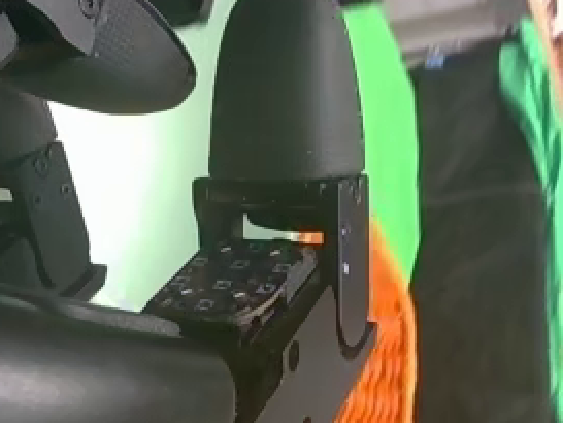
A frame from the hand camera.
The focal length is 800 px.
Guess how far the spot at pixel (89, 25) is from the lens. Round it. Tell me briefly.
The camera is 5 in from the spot at pixel (89, 25).
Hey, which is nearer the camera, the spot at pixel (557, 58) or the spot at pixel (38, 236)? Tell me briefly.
The spot at pixel (38, 236), by the look of it.
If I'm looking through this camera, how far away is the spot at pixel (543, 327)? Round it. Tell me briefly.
Maybe 40 in.
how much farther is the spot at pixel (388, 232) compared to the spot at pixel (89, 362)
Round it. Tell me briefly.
Roughly 27 in farther from the camera.
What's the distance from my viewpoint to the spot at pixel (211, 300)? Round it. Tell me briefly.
Estimated at 5 in.
